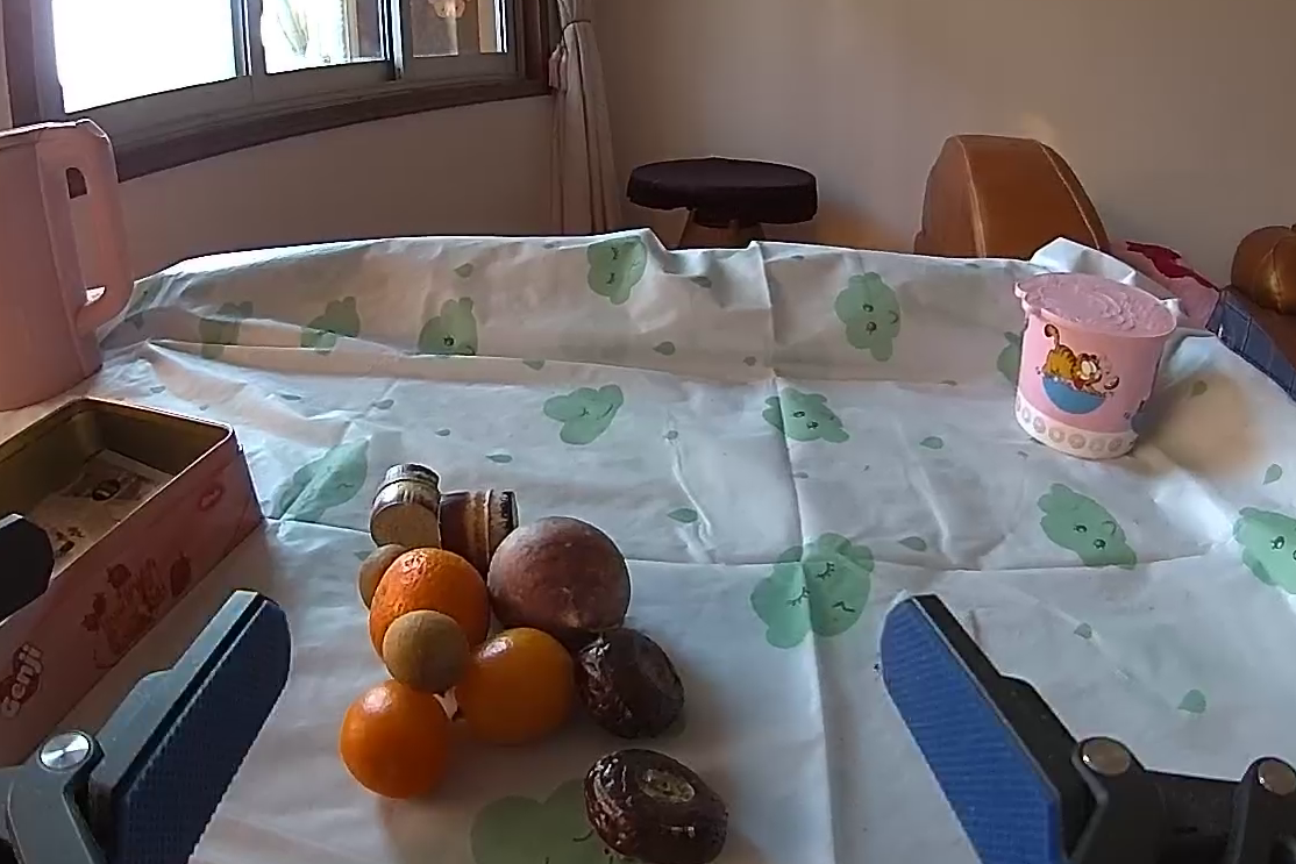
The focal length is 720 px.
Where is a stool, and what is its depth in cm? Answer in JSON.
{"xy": [723, 192], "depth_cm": 199.8}
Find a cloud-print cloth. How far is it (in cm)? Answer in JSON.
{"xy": [810, 500], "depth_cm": 31.4}
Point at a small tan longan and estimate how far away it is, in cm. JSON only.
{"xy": [426, 651], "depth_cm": 19.2}
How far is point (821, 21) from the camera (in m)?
2.13
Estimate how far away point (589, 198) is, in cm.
242.5
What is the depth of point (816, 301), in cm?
45.4
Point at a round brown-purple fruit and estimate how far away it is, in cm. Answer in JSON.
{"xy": [560, 582], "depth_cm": 22.6}
